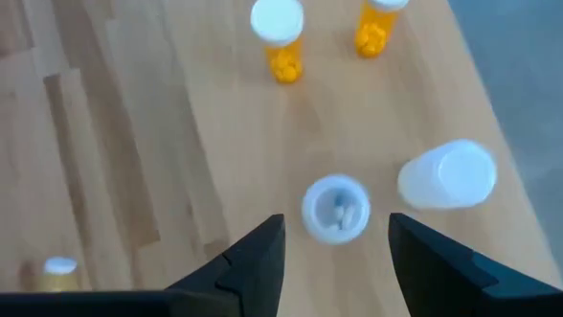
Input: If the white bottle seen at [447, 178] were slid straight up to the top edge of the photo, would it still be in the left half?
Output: No
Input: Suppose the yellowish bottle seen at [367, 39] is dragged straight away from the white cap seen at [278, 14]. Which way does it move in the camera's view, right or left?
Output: Right
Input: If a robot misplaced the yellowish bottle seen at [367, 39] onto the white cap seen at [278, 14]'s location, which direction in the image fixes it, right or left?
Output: Right
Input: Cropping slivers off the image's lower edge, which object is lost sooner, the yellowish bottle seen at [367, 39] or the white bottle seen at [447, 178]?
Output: The white bottle
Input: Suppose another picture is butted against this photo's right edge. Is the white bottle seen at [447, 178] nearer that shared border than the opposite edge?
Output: Yes
